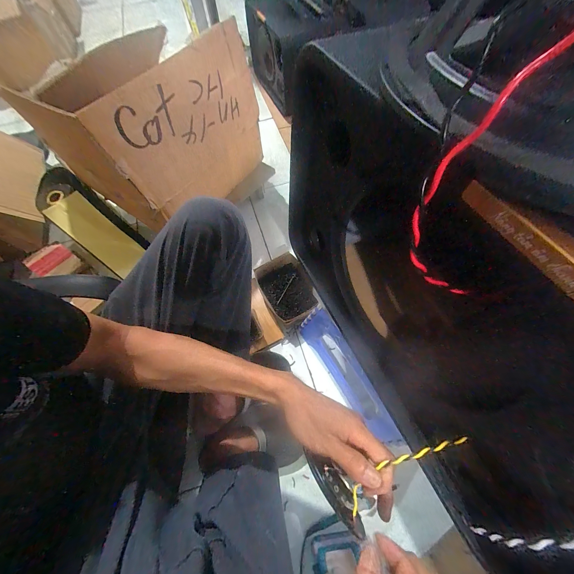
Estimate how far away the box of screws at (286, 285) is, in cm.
68.8
